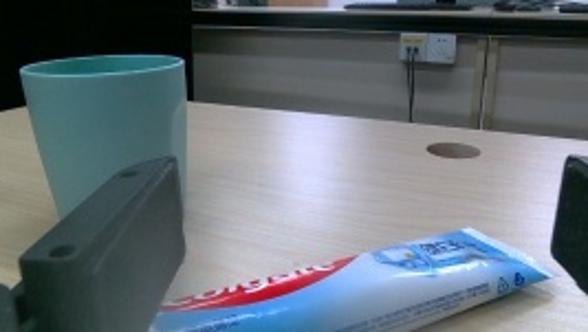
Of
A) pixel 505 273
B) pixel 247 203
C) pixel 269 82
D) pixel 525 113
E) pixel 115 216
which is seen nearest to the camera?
pixel 115 216

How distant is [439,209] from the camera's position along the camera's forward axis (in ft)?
1.039

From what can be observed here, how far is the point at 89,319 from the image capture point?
68 mm

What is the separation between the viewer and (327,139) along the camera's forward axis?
0.477 meters

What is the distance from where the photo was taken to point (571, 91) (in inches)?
50.59

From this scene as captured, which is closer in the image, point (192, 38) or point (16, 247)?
point (16, 247)

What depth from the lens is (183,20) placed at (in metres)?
1.639

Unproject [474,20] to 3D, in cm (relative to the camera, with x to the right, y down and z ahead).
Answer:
(43.1, -34.7, 110.1)

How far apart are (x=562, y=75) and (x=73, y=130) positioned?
136.8 cm

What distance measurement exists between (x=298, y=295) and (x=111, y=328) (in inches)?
4.48

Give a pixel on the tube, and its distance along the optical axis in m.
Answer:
[335,311], 0.179 m

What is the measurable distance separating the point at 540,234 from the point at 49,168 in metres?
0.285

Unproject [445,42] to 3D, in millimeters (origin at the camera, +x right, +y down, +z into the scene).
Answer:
(446, -362, 1363)

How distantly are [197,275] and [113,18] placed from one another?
136.5 centimetres

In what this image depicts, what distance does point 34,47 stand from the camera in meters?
1.424

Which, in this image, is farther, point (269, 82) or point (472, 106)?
point (269, 82)

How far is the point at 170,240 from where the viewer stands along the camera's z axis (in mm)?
98

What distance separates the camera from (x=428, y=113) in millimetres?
1471
